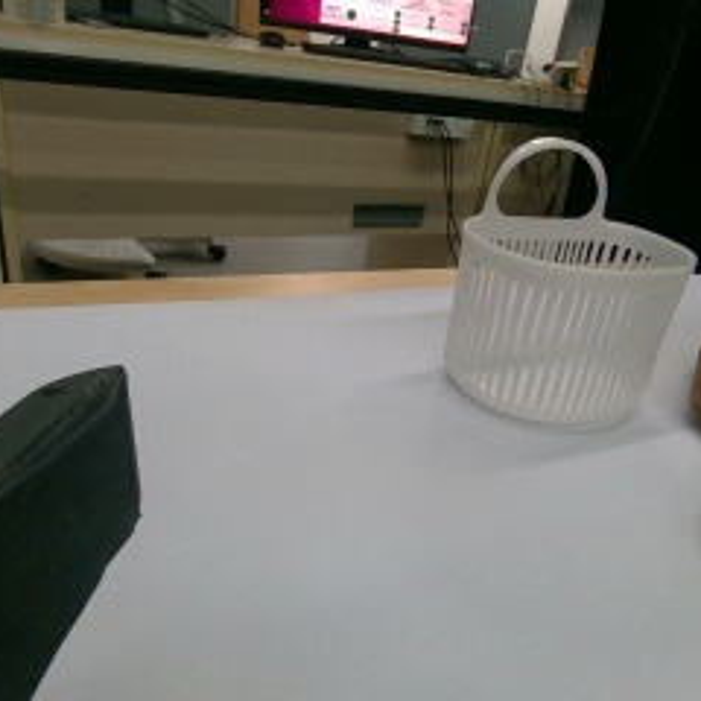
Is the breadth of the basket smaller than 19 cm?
yep
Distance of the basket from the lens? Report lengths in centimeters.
approx. 30.6 cm
